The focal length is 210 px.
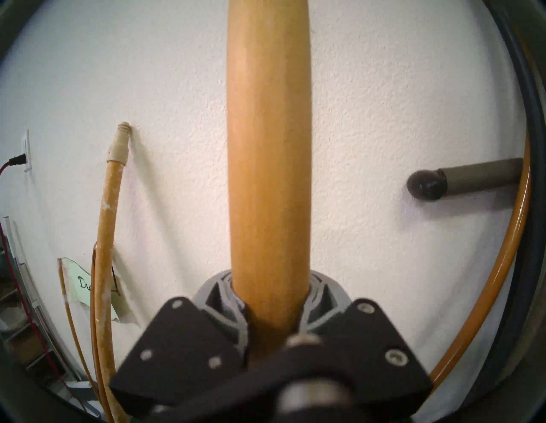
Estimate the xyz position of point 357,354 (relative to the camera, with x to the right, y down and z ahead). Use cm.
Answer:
(2.6, 4.3, 5.5)

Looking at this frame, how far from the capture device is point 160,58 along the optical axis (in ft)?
0.937

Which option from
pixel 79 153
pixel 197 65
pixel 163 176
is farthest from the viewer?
pixel 79 153

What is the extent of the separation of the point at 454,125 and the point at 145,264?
554 mm

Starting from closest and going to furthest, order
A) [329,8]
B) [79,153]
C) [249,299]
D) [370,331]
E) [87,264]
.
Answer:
[370,331] < [249,299] < [329,8] < [79,153] < [87,264]

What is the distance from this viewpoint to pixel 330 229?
0.295 meters

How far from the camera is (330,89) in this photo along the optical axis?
0.252 m

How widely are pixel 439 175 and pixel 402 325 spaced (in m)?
0.252

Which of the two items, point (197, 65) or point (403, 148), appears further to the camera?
point (197, 65)

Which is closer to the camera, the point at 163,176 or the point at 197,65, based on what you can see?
the point at 197,65

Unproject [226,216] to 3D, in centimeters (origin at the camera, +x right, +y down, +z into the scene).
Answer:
(-6.8, 1.3, 32.4)

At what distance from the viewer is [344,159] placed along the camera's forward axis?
26.9 cm

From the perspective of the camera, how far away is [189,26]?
265 mm

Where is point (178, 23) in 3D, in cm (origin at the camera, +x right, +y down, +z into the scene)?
(-14.0, -28.3, 26.7)

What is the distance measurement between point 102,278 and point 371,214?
39.4 centimetres

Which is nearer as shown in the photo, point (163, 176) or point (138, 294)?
point (163, 176)

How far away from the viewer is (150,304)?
0.412 meters

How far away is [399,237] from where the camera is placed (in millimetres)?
276

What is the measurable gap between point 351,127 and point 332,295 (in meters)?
0.234

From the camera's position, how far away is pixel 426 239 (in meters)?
0.269

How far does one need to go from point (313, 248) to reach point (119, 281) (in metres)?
0.427

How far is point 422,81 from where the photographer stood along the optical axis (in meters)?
0.224

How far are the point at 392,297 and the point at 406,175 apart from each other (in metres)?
0.187
